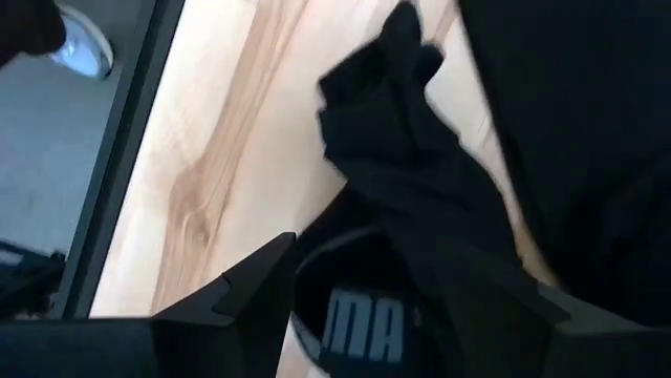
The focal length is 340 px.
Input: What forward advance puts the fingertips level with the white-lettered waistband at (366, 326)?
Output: 0.7 inches
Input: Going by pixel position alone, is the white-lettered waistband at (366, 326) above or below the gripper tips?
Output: below
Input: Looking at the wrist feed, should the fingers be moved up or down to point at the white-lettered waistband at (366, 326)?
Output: down
